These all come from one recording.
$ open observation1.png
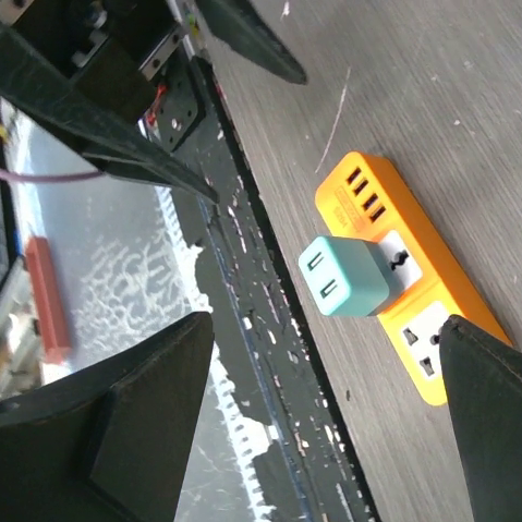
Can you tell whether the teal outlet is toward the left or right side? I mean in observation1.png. right
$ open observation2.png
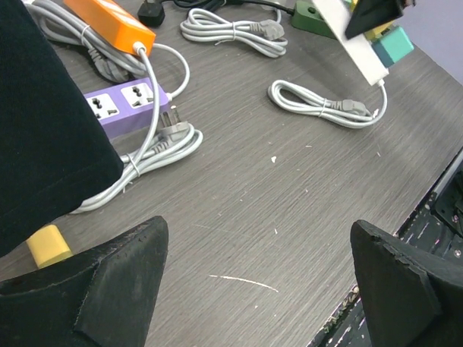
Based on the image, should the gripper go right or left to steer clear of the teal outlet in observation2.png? left
